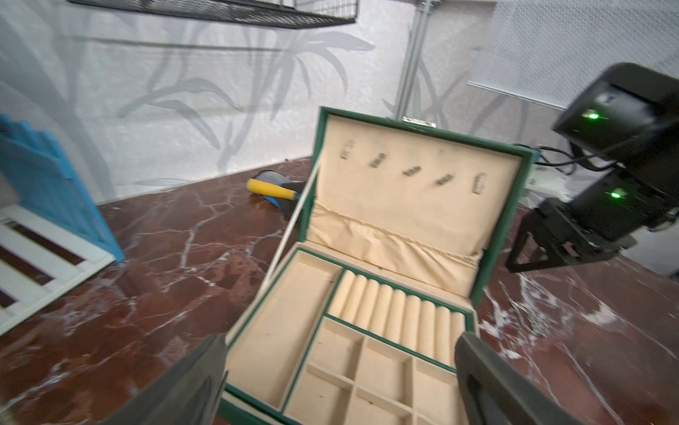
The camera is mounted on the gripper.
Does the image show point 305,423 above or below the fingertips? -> Below
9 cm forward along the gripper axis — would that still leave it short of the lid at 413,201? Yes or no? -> Yes
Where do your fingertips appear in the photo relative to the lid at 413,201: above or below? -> Below
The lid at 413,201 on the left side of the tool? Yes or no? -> No
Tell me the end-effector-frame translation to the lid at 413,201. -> Right: 9.2 cm, down: 3.2 cm, forward: 20.1 cm
